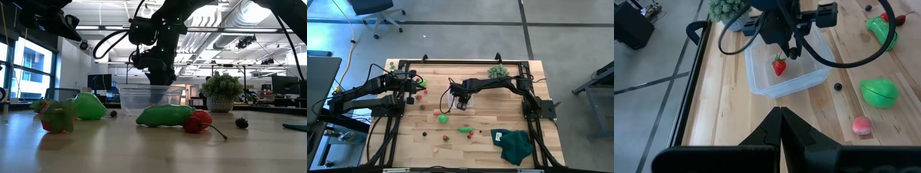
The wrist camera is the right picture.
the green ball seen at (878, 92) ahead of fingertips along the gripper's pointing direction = 13 cm
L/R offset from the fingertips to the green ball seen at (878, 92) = 16 cm right
